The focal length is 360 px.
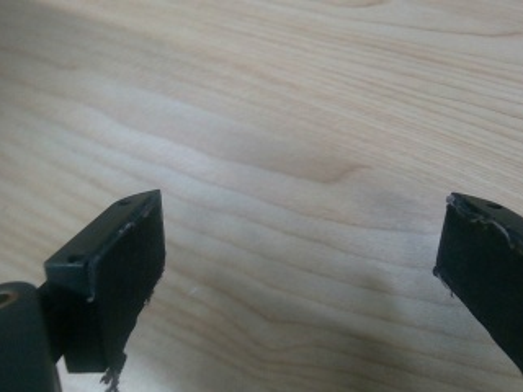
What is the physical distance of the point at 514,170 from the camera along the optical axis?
13.6 cm

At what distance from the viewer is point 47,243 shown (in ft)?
0.419

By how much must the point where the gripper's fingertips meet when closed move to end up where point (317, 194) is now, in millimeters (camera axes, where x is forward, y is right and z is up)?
(21, 11, 7)

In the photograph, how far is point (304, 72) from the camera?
0.158 m

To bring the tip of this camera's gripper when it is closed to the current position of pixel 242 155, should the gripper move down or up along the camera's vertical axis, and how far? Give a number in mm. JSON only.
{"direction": "up", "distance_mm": 22}

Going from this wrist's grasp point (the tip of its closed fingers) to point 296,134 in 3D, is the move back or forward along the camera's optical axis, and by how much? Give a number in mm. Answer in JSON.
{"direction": "forward", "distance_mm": 32}

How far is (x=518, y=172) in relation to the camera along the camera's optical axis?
13.5 centimetres

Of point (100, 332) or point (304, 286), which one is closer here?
point (100, 332)

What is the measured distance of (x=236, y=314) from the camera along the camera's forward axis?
4.60 inches

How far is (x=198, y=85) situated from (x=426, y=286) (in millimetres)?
120

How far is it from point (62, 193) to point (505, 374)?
0.537ft

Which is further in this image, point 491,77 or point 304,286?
point 491,77

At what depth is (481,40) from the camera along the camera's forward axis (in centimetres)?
16.3

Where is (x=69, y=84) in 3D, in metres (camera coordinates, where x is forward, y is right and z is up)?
(0.158, -0.085, 0.050)

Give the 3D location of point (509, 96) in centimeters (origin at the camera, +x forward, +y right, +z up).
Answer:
(15.0, 10.6, 4.2)

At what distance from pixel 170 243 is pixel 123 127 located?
5.6 cm

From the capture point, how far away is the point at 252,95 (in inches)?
6.02

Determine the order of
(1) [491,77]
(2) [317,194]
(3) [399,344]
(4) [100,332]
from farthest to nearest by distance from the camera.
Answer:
1. (1) [491,77]
2. (2) [317,194]
3. (3) [399,344]
4. (4) [100,332]

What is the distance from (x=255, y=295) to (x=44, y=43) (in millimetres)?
154

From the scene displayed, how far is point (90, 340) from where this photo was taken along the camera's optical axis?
0.067 m

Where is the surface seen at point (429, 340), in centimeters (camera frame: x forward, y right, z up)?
(11.2, 5.4, -4.6)

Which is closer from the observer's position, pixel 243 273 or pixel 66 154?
pixel 243 273

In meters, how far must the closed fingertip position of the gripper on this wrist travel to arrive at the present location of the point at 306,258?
0.020

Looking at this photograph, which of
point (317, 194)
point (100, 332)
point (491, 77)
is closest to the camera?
point (100, 332)

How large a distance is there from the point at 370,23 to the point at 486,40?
5.4 cm

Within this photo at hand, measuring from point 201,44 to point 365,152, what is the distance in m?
0.091

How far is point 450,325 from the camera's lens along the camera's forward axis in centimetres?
11.4
